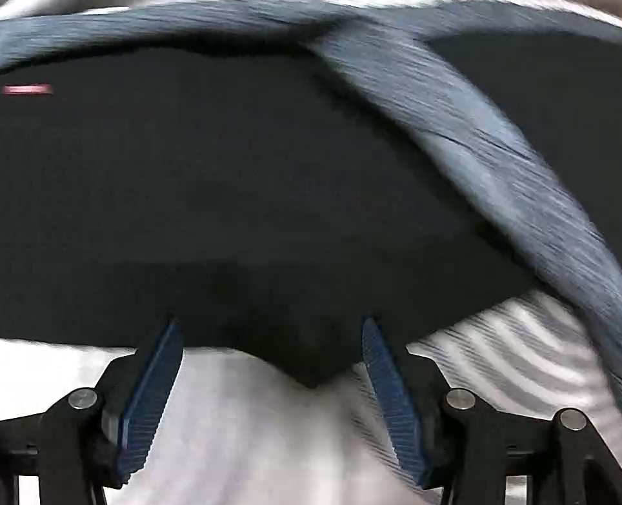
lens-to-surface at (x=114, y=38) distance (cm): 18.0
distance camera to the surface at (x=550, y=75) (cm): 21.4
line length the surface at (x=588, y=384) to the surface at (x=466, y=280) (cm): 9.9
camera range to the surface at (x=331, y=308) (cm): 16.4
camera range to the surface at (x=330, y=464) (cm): 15.8
